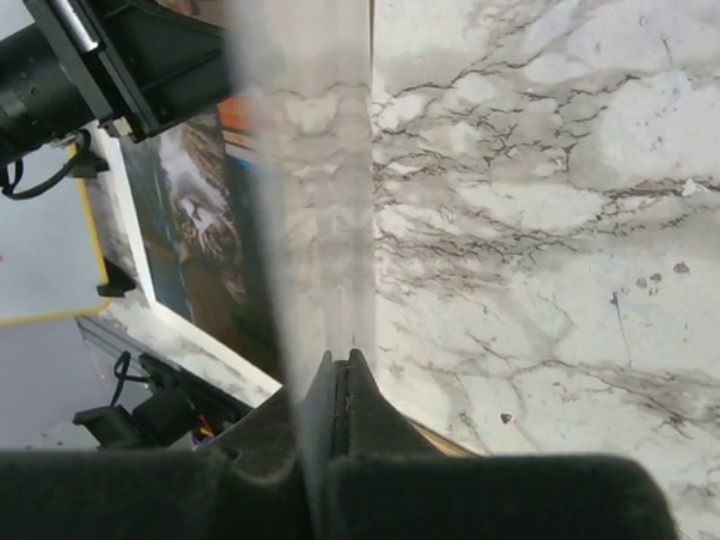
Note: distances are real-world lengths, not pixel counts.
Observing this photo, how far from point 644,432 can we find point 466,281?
0.416 feet

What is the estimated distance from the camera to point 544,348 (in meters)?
0.31

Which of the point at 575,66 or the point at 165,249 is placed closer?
the point at 575,66

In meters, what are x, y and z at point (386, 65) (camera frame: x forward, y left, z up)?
(0.296, -0.014, 0.109)

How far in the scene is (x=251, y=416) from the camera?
9.4 cm

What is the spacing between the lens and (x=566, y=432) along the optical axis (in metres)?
0.33

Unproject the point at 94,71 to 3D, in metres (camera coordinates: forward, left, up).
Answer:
(0.287, 0.137, 0.103)

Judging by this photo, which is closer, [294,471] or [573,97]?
[294,471]

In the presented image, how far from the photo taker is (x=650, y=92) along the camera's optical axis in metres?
0.22

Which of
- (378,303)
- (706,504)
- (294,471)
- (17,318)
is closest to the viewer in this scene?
(294,471)

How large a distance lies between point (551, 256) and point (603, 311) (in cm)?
3.8

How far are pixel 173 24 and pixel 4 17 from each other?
27.7 cm

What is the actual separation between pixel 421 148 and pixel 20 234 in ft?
1.55

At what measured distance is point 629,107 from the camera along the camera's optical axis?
23.0 cm

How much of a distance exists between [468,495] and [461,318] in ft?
1.03

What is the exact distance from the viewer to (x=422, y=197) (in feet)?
1.05

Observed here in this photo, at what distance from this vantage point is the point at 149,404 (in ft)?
2.13

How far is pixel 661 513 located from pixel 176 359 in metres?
0.69

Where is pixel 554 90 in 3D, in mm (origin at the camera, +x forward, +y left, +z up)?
(246, -87, 80)

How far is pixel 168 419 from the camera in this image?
2.118 feet

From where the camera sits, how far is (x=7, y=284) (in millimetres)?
599

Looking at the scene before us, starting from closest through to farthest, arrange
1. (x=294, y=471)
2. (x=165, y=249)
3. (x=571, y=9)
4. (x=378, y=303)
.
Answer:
(x=294, y=471), (x=571, y=9), (x=378, y=303), (x=165, y=249)
